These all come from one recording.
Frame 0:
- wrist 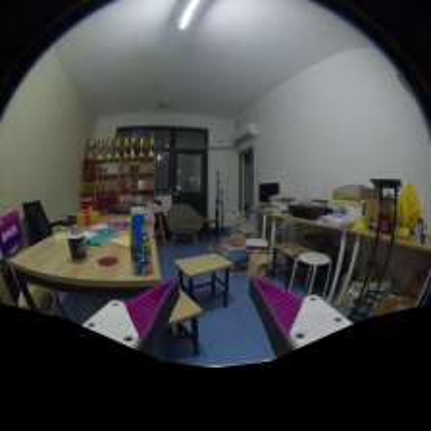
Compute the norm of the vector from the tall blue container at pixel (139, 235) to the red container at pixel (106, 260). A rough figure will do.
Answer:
255 mm.
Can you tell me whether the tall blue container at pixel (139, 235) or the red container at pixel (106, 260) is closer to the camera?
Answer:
The tall blue container.
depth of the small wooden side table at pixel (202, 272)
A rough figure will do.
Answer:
1159 mm.
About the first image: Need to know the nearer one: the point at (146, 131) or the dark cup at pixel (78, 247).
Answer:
The dark cup at pixel (78, 247).
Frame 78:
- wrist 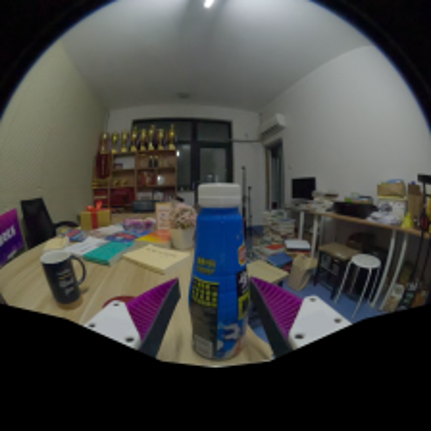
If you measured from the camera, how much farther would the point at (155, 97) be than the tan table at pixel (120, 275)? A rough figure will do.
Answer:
2331 mm.
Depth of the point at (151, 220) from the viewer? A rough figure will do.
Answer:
950 mm.
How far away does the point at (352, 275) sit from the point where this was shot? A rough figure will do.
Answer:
1182 mm.
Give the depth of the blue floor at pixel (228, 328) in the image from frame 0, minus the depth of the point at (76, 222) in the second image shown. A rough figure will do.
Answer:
-1014 mm.
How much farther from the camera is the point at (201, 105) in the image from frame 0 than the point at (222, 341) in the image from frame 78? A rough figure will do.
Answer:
3099 mm.
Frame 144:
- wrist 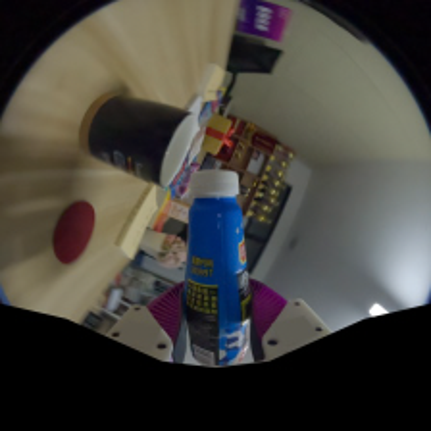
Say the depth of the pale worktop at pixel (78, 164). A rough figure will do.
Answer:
129 mm.
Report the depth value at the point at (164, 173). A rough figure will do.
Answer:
154 mm.
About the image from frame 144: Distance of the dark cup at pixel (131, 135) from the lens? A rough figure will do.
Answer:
127 mm.
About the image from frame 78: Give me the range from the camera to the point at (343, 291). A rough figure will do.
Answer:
1225 mm.
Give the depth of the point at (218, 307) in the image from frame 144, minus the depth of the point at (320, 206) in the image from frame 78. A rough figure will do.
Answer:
-1491 mm.
